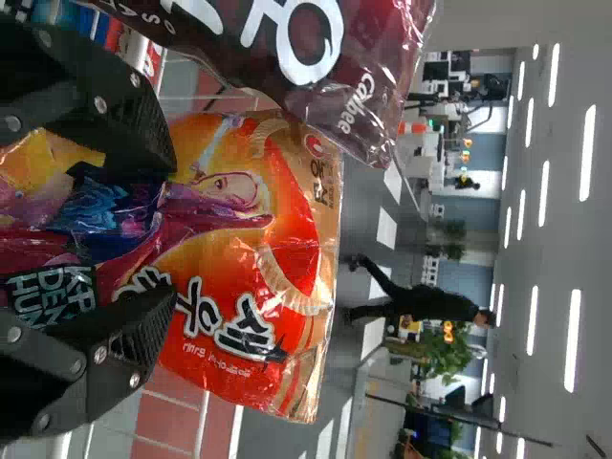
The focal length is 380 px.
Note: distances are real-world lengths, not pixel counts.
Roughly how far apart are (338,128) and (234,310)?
10.5cm

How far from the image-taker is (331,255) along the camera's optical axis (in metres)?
0.198

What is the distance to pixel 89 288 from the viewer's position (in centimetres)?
15.9

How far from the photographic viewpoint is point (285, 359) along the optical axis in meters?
0.181

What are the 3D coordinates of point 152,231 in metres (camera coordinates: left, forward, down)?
(0.070, 0.167, 0.002)

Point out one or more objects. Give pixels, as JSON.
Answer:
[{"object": "leafy plant", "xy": [445, 355]}]

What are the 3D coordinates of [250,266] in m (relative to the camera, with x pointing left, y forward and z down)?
(0.027, 0.170, 0.018)

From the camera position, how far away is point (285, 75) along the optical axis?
7.03 inches

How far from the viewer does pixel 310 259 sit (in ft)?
0.621

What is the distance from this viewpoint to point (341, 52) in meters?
0.189

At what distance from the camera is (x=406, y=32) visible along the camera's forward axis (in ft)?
0.682

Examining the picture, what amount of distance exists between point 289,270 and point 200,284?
0.137 feet

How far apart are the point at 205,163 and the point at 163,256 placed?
4.9 cm

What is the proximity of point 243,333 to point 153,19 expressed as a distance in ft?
0.483

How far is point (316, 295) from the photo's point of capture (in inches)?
7.43
